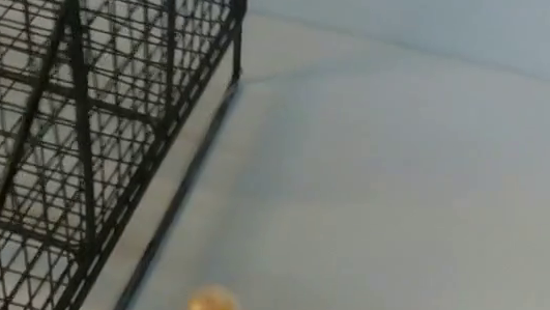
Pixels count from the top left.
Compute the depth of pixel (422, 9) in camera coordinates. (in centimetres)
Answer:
49.3 cm
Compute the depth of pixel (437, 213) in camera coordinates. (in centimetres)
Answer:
42.3 cm
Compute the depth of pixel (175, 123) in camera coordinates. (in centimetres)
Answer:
41.0 cm
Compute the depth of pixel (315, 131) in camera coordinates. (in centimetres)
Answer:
45.6 cm
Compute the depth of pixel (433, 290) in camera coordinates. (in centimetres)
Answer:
39.0 cm
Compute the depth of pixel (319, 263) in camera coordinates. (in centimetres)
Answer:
39.4 cm
